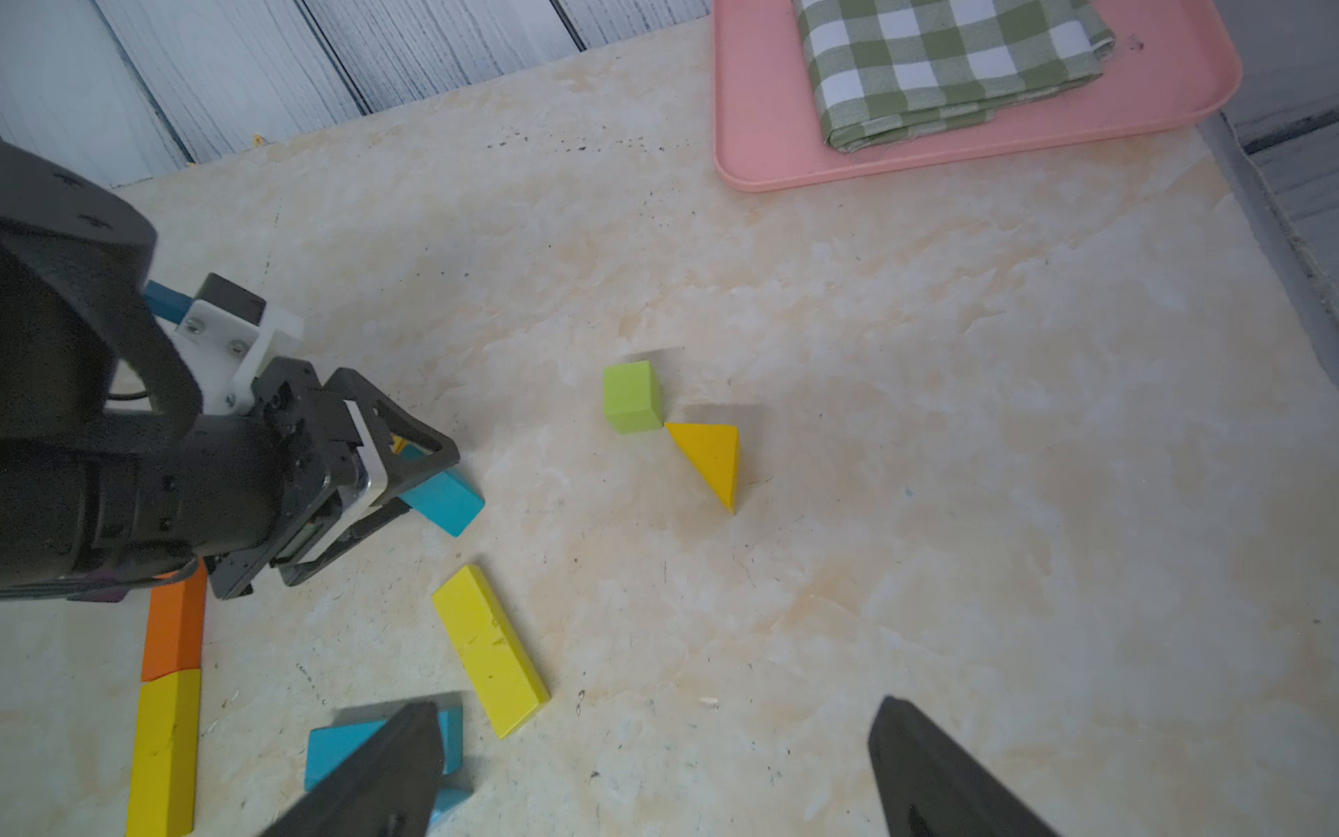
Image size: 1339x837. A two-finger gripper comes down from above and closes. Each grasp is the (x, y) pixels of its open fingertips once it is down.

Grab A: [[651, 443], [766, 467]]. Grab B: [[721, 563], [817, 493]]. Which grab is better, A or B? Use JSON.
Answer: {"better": "A", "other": "misses"}

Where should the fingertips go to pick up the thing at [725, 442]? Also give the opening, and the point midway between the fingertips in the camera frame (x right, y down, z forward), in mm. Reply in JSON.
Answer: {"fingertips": [[686, 488], [752, 429]], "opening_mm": 49, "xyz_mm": [33, 8, 268]}

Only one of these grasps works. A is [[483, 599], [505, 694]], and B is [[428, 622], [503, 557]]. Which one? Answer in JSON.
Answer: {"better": "B", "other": "too_narrow"}

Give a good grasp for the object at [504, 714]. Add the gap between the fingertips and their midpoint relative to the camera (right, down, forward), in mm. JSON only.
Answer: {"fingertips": [[460, 677], [528, 614]], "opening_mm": 51, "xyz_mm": [-95, 107, 269]}

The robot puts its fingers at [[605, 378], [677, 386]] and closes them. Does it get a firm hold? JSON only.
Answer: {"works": true}

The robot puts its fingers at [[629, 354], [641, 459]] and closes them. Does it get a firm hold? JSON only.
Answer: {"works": true}

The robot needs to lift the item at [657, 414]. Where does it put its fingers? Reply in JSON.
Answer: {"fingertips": [[599, 408], [678, 399]]}

